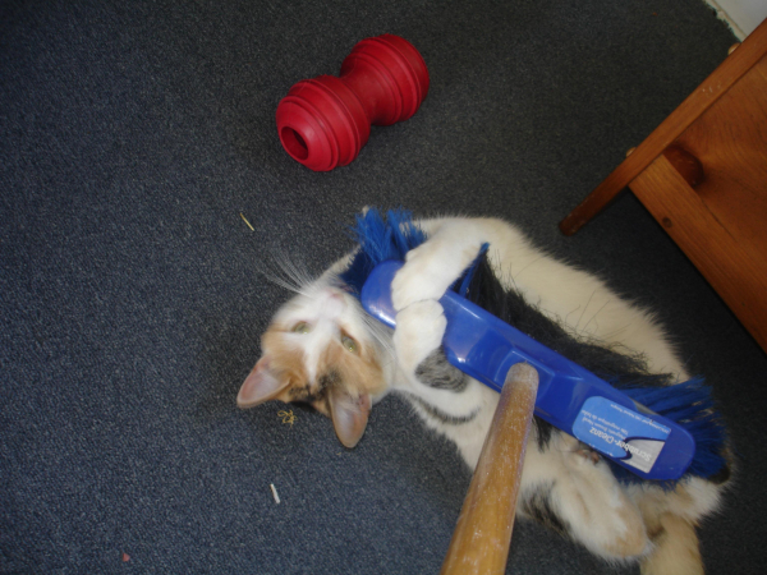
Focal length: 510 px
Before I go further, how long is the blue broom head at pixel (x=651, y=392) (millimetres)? Roughly 294 mm at its longest.
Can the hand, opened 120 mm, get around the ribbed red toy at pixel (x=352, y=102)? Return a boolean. true
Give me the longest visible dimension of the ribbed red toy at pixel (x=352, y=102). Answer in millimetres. 154 mm, roughly.
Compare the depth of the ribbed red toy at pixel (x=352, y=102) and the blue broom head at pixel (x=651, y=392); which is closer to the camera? The blue broom head is closer.
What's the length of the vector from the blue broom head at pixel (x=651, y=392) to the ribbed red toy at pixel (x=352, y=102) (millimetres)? 338 mm or so.
